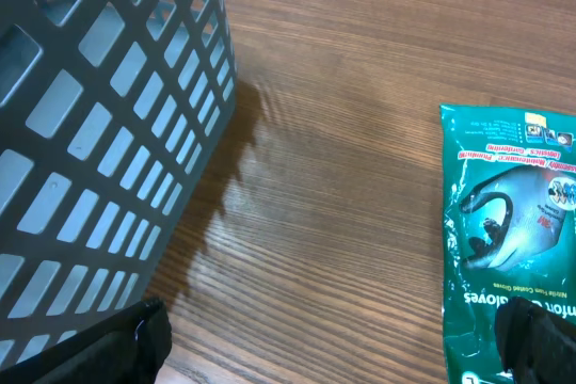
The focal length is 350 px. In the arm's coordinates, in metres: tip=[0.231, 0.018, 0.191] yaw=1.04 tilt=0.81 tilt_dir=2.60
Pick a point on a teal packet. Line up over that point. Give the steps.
Teal packet: pixel (515, 227)
Going straight down, the gripper lands at: (333, 319)
Error right in the picture ≈ 0.157 m
Error up in the picture ≈ 0.075 m
Picture right, in the arm's axes = (cos(yaw), sin(yaw)) = (cos(1.04), sin(1.04)) = (0.506, 0.862)
Picture up, in the arm's axes = (-sin(yaw), cos(yaw)) = (-0.862, 0.506)
Move = error right · picture right + error up · picture up = 0.157 · (0.506, 0.862) + 0.075 · (-0.862, 0.506) = (0.015, 0.173) m
Target = tip + move = (0.231, 0.018) + (0.015, 0.173) = (0.246, 0.191) m
Distance to move = √(0.015² + 0.173²) = 0.174 m
Lined up before moving (within 0.02 m)? 0.174 ≥ 0.02, so no
